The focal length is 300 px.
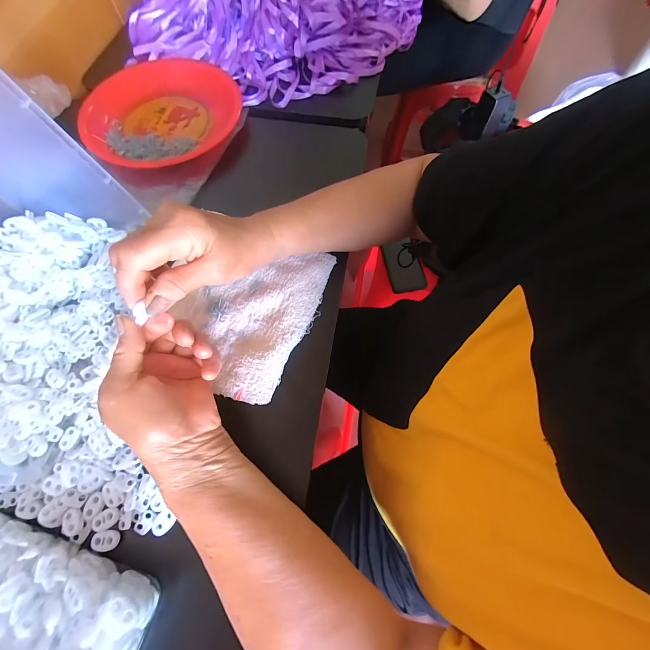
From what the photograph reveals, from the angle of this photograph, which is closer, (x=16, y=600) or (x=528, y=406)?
(x=528, y=406)

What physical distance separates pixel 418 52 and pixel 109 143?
2.969 feet

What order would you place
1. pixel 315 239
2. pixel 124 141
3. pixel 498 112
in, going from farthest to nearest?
pixel 498 112 > pixel 124 141 > pixel 315 239

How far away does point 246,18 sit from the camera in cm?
46.0

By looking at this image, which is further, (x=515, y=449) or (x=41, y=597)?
(x=41, y=597)

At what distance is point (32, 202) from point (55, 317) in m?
0.146

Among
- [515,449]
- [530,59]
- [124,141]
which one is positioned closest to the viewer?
[515,449]

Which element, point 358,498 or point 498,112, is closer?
point 358,498

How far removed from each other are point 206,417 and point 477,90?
1.355m

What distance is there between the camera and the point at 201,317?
32.7 centimetres

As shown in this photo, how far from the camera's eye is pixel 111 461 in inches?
10.78

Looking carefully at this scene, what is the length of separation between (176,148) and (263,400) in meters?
0.386

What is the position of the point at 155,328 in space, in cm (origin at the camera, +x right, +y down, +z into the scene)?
(-14.4, 0.3, 25.2)

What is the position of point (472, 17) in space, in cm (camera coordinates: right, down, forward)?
(40.3, -84.0, 80.8)

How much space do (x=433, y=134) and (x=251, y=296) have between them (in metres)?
0.819

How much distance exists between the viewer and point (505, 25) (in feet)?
2.815

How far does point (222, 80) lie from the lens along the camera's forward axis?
0.480 metres

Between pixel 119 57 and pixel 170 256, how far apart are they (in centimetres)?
66.4

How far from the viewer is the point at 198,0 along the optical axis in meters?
0.453

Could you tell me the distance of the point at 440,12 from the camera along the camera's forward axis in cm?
79.8

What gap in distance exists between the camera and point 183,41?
1.554 feet

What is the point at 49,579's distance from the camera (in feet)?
0.720

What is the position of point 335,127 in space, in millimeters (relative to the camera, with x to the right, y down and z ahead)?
(16, -307, 462)
